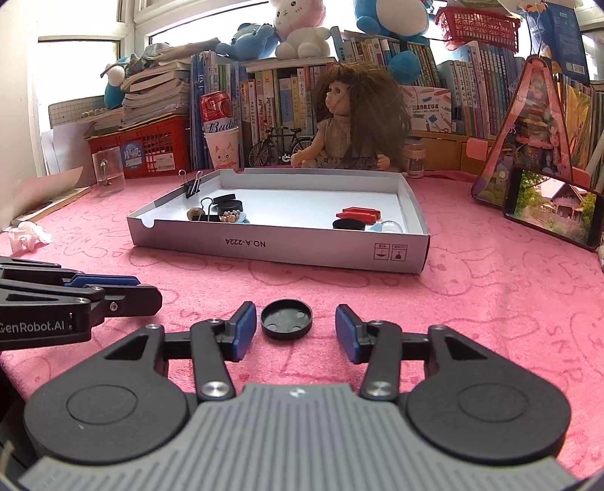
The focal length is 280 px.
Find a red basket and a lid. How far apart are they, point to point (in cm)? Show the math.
Red basket: pixel (156, 148), depth ~ 63.1 cm
Lid: pixel (286, 319), depth ~ 16.4 cm
Offset in the image plane ~ 45.6 cm
Depth offset = 63.1 - 16.4 = 46.7 cm
Total distance = sqrt(offset in the image plane**2 + depth offset**2) = sqrt(45.6**2 + 46.7**2) = 65.3 cm
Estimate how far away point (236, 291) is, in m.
0.207
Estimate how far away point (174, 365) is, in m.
0.141
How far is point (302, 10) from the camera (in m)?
0.519
